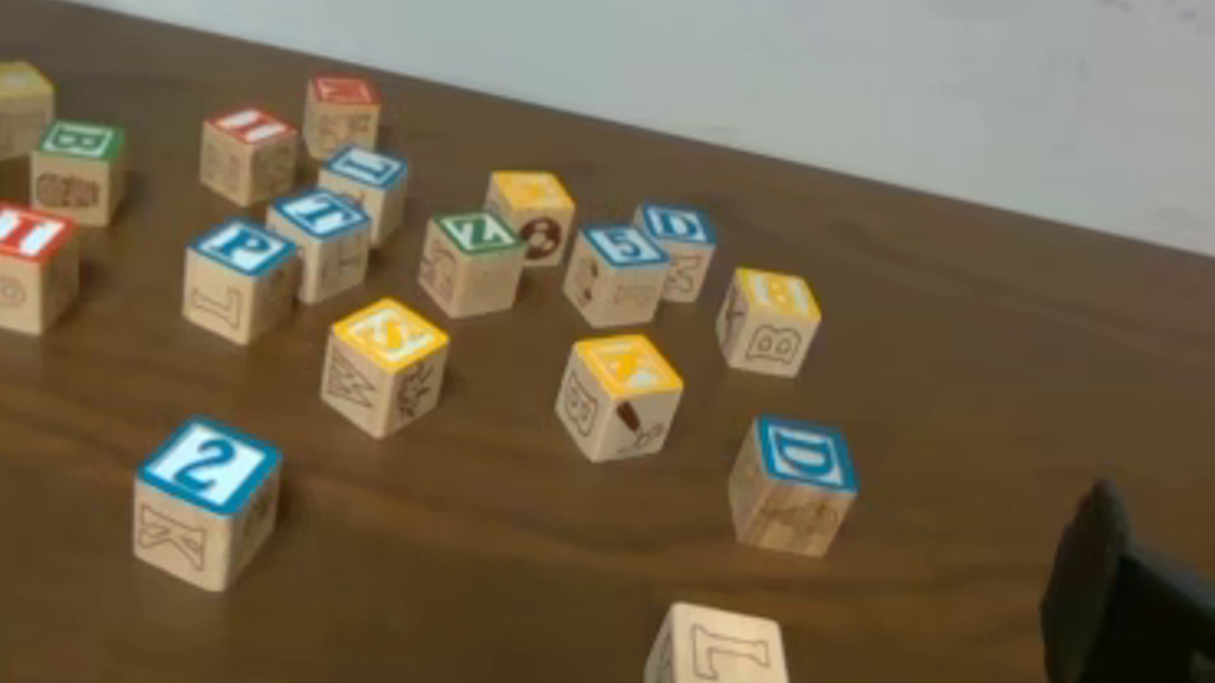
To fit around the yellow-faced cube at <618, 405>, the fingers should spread 0.04 m.
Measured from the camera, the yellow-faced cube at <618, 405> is 0.36 m away.
